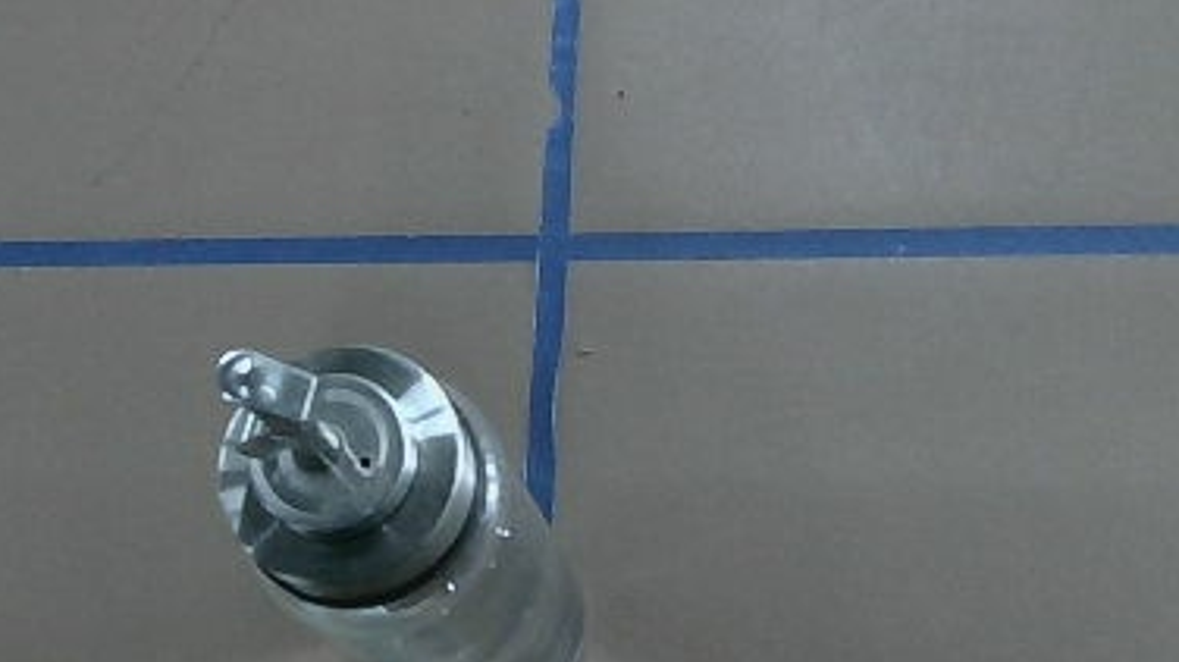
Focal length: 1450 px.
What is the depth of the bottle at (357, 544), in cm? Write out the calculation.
Real span ≈ 5.7 cm
Edges: (270, 595), (506, 460)
Apparent span = √((506 − 270)² + (595 − 460)²) = 272 px
Depth = focal length × real span / apparent span = 1450 × 5.7 / 272 = 30.4 cm
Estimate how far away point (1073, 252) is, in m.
0.460
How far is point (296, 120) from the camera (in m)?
0.517
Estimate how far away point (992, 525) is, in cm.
43.3
